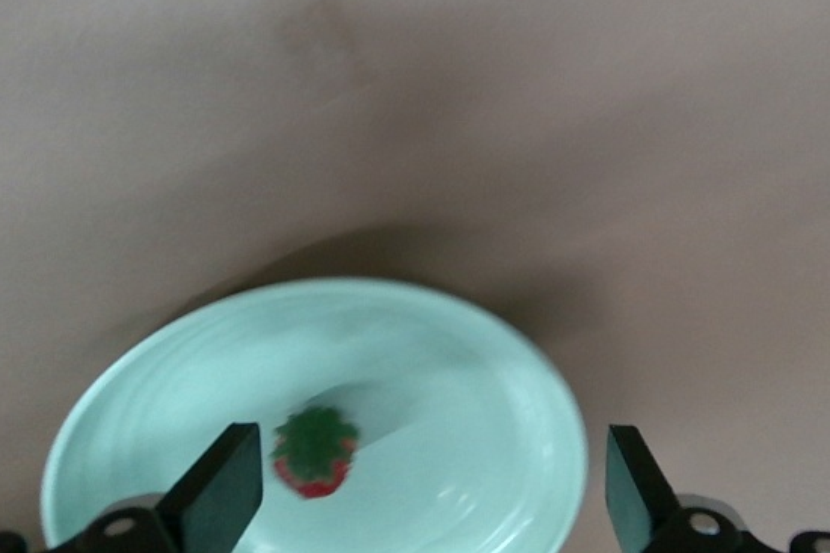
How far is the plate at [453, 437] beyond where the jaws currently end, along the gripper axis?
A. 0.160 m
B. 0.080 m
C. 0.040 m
B
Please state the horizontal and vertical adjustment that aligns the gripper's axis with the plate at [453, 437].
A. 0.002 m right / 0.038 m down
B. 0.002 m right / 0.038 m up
A
